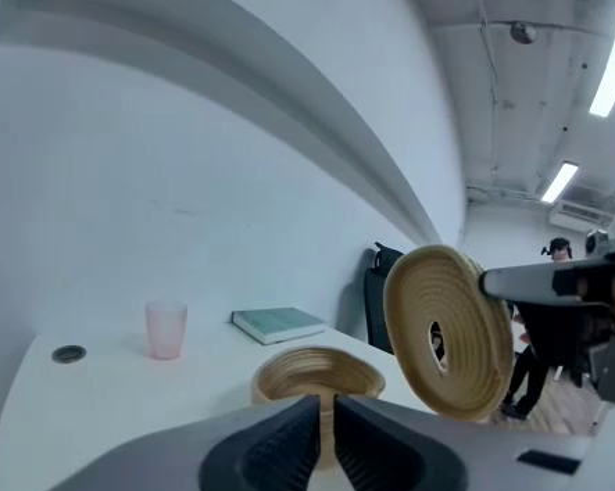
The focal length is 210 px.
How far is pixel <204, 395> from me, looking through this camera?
Roughly 257mm.
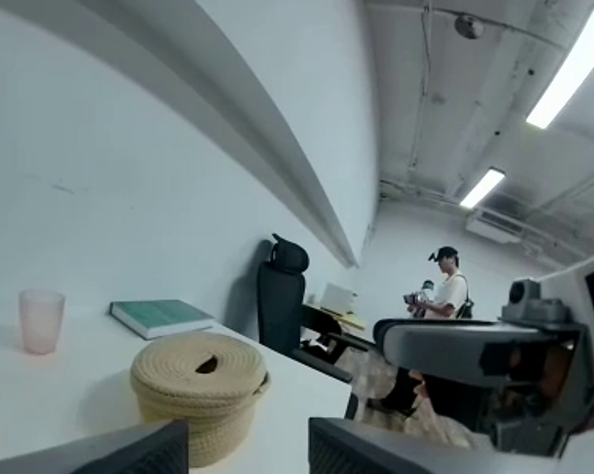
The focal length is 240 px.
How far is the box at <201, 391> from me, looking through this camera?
Roughly 186mm.
